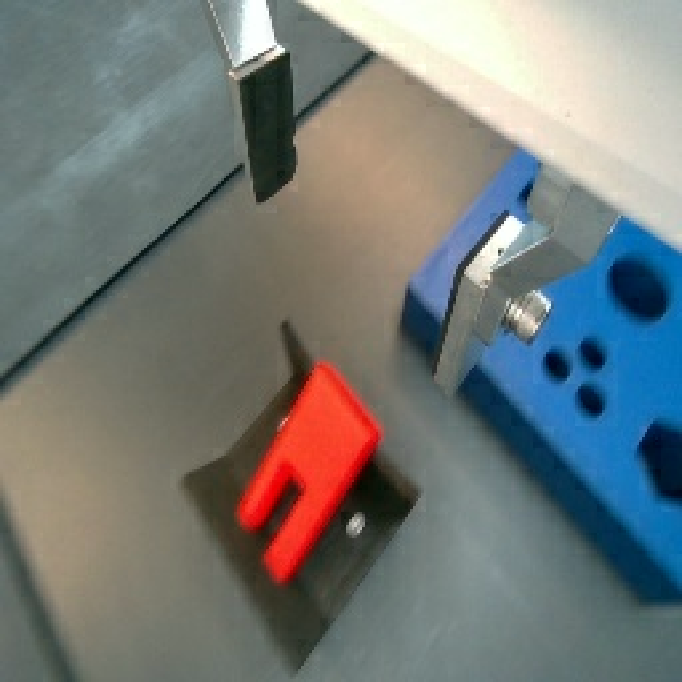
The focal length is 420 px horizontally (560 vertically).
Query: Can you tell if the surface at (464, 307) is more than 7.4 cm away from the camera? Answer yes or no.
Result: yes
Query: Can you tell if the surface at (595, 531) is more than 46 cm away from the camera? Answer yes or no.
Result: no
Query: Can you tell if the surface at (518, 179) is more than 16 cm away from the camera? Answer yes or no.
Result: yes
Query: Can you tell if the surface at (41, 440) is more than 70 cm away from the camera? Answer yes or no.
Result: no
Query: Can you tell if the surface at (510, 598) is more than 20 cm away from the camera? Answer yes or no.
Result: yes
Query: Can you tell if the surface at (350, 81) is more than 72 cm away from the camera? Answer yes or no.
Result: no
